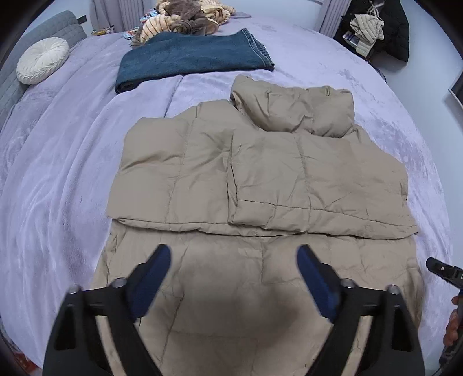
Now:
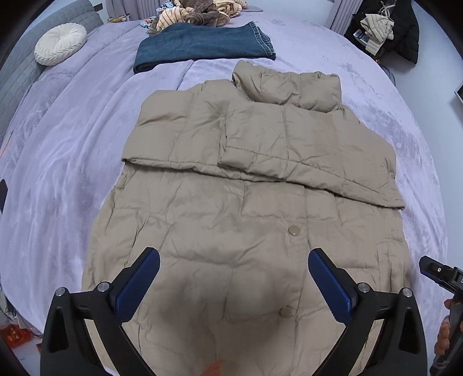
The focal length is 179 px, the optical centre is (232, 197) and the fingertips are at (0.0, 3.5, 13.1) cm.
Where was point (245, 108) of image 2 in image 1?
[254, 141]
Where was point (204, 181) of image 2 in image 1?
[214, 244]
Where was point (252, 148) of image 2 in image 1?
[268, 198]
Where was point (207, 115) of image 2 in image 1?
[206, 152]
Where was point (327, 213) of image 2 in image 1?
[351, 262]
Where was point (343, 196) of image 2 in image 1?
[365, 238]
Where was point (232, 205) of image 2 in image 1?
[251, 273]
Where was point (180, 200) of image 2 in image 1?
[188, 271]
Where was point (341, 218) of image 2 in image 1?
[363, 263]
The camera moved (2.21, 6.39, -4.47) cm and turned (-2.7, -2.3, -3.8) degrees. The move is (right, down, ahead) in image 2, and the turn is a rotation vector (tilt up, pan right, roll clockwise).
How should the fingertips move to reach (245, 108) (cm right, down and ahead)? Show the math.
In image 1: (254, 141)
Lens distortion: too large to triangulate
Depth by eye ≈ 27.3 cm
Right of the camera ≈ 2.1 cm
Down from the camera ≈ -14.9 cm
Offset = (right, down, depth) − fingertips = (2.1, -14.9, 27.3) − (0.0, 3.5, 13.1) = (2.1, -18.4, 14.2) cm
Between the fingers? no
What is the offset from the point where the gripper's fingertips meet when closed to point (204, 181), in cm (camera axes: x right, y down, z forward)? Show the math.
In image 1: (214, 244)
Lens distortion: small
With the camera's turn undone = (214, 244) rotated by (2.7, 2.3, 3.8) degrees = (219, 234)
Shift in y = 234 − 181 = 53 px
Pixels from centre = 234 − 197 = 37 px
Depth = (focal length × move down − pixels from centre × move ahead) ÷ shift = (179 × 6.39 − 37 × (-4.47)) ÷ 53 = (1143.81 − (-165.39)) ÷ 53 = 1309.2 ÷ 53 = 24.7 cm
Right of the camera = (x − centre x) × depth ÷ focal length = (204 − 232) × 24.7 ÷ 179 = -3.9 cm
Down from the camera = (y − centre y) × depth ÷ focal length = (181 − 197) × 24.7 ÷ 179 = -2.2 cm
Offset = (right, down, depth) − fingertips = (-3.9, -2.2, 24.7) − (0.0, 3.5, 13.1) = (-3.9, -5.7, 11.6) cm
Between the fingers? no
